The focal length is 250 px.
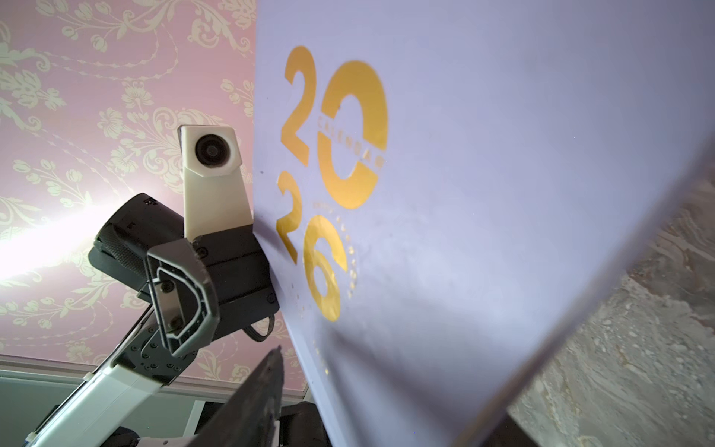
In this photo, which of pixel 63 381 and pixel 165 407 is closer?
pixel 63 381

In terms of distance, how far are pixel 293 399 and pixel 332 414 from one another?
78.6 cm

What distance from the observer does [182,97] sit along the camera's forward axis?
49.1 cm

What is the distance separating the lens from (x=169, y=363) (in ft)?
0.802

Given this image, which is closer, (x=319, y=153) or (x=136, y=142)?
(x=319, y=153)

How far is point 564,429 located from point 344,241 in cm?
27.2

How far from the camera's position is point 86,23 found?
1.408ft

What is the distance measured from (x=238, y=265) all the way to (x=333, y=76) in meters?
0.163

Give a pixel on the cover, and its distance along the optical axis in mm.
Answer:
(464, 194), 40 mm

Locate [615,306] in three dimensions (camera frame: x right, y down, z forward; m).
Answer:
(0.211, 0.066, 0.204)

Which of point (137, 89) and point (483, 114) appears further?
point (137, 89)

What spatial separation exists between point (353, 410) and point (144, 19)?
65.4 centimetres

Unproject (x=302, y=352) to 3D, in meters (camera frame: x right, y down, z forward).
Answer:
(-0.027, 0.061, 0.122)

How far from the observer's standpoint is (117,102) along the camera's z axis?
468mm

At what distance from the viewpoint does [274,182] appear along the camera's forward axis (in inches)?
4.86

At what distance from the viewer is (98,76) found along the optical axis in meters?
0.452

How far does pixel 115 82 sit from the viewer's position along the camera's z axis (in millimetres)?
460

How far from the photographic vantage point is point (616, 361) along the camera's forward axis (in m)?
0.194
